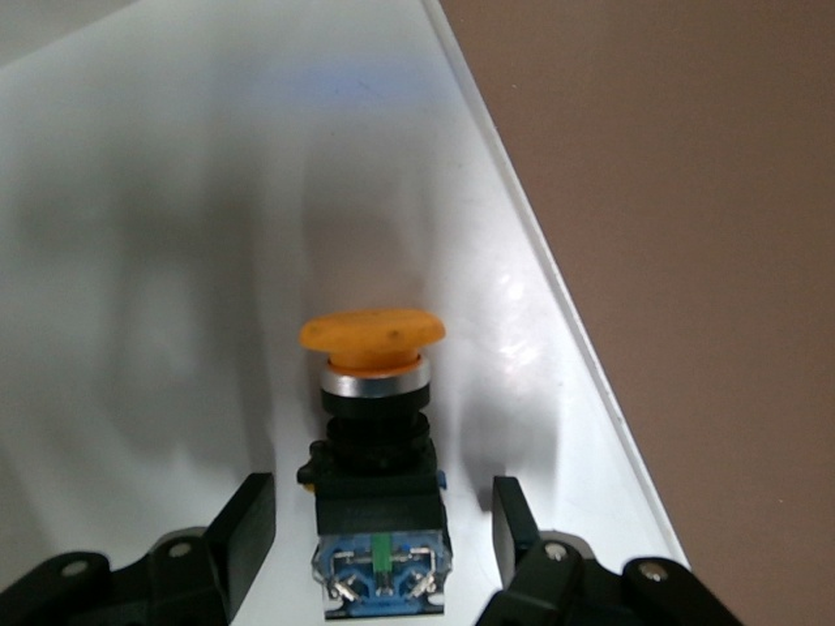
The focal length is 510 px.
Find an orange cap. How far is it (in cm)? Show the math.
Position in the image: (369, 342)
Opposite edges: (300, 342), (433, 342)
Span in the image = 433 - 300 = 133 px
True span ≈ 3.4 cm
Distance from the camera = focal length · true span / span in the image = 510 · 3.4 / 133 = 13.0 cm
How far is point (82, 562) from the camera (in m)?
0.10
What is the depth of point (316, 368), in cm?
15.8
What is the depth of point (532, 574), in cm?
10.4
